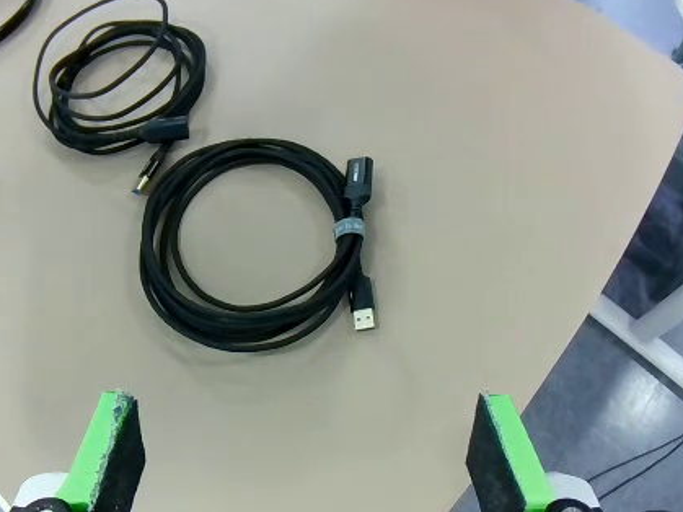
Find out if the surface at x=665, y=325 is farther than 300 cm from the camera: No
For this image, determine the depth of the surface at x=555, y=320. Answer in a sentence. The depth is 36.1 cm.
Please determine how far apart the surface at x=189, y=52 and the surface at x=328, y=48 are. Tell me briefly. Just about 11.2 cm.
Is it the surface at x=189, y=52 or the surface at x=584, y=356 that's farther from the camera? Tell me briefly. Probably the surface at x=584, y=356.
